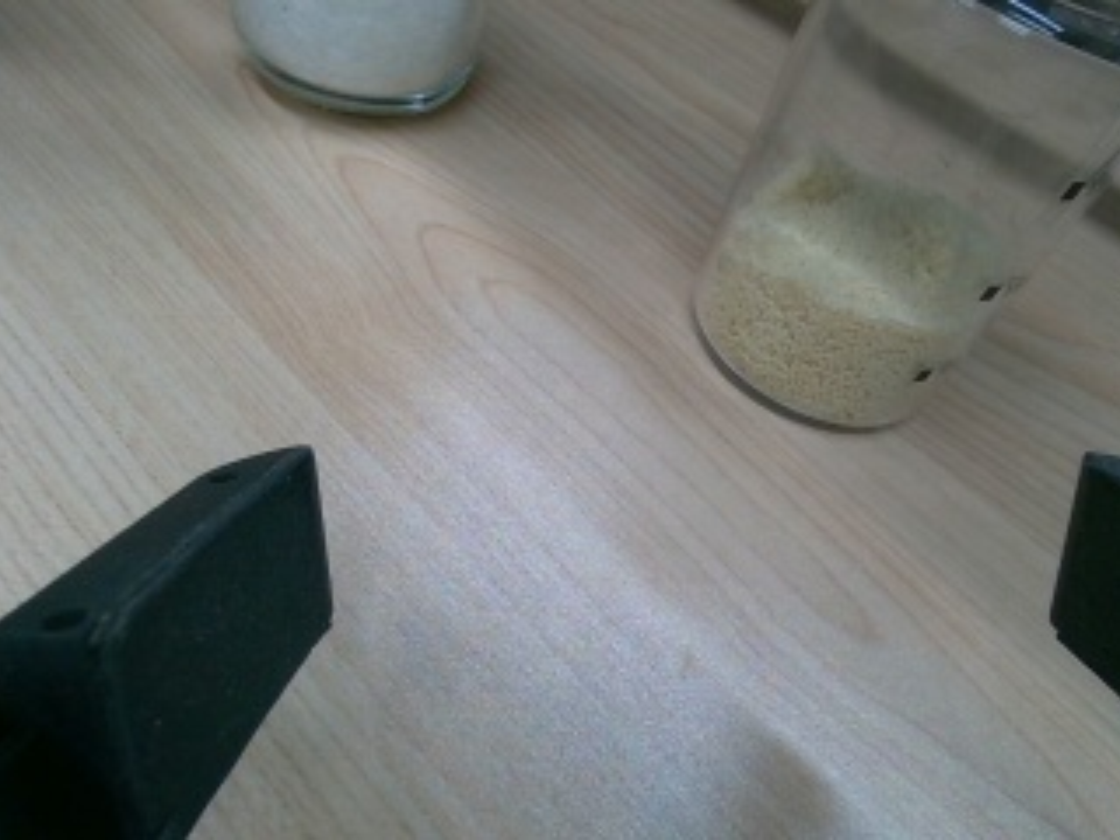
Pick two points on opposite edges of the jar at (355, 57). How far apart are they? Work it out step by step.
Physical size ≈ 5.3 cm
Edge pixels: (253, 57), (474, 57)
Size in the image = 474 − 253 = 221 px
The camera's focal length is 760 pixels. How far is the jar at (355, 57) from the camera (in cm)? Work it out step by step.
Distance = focal length × physical size / size in the image = 760 × 5.3 / 221 = 18.2 cm
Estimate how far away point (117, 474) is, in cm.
11.6
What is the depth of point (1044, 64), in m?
0.105
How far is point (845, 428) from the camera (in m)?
0.162
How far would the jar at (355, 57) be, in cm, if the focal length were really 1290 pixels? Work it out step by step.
Distance = focal length × physical size / size in the image = 1290 × 5.3 / 221 = 30.9 cm
